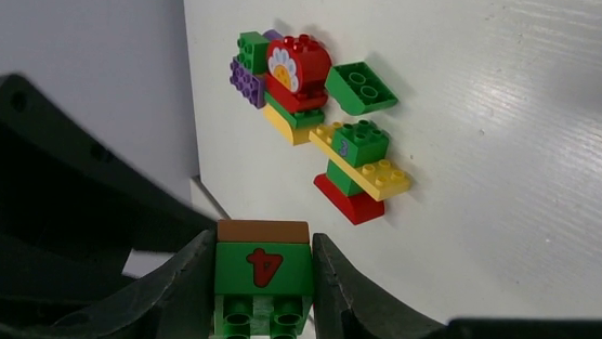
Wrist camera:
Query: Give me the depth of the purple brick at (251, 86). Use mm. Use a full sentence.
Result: Relative to the camera, the purple brick at (251, 86) sits at a depth of 433 mm.
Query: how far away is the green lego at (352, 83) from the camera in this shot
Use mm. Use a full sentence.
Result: Along the camera's viewing axis, the green lego at (352, 83) is 319 mm out.
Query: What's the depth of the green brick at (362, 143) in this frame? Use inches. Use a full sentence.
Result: The green brick at (362, 143) lies at roughly 12.7 in from the camera.
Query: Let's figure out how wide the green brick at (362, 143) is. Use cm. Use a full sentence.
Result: The real width of the green brick at (362, 143) is roughly 4.0 cm.
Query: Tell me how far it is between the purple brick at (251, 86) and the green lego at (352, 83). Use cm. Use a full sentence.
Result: The Euclidean distance from the purple brick at (251, 86) to the green lego at (352, 83) measures 14.3 cm.
